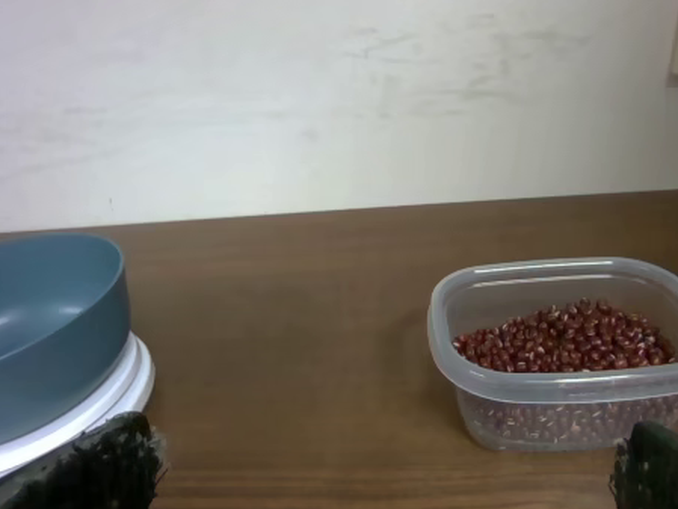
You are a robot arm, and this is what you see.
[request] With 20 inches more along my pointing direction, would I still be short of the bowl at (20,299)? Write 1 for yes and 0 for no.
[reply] 0
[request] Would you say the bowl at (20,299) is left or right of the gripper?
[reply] Left.
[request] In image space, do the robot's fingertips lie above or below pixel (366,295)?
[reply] Below.
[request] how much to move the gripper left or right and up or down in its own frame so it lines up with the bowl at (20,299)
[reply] Left by 10.9 inches; down by 4.1 inches.
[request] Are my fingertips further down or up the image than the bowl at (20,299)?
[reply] Down.
